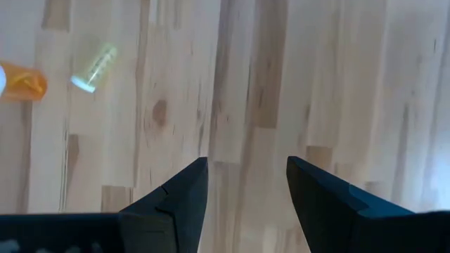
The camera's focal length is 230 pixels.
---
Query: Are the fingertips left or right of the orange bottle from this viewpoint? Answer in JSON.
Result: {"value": "right"}
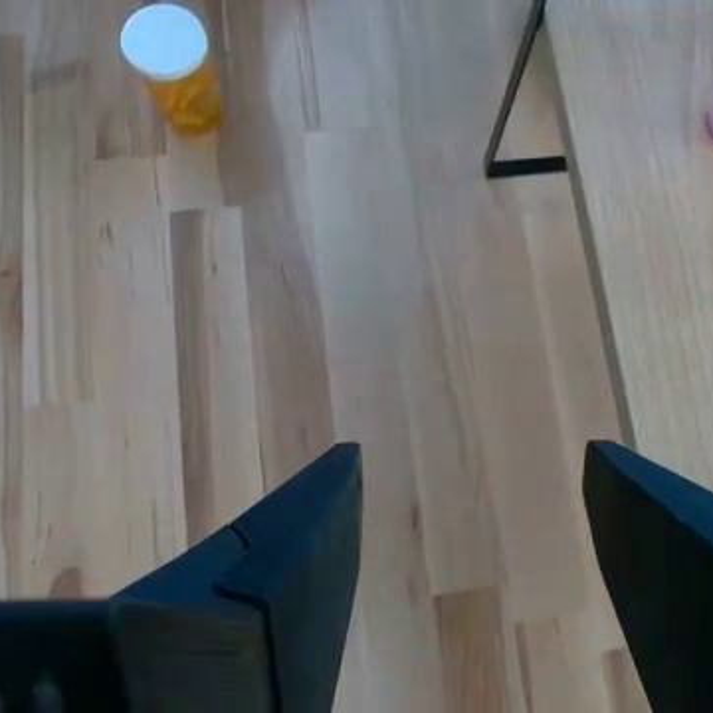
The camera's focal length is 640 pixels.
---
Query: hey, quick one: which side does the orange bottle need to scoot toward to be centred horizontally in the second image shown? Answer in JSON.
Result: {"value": "right"}
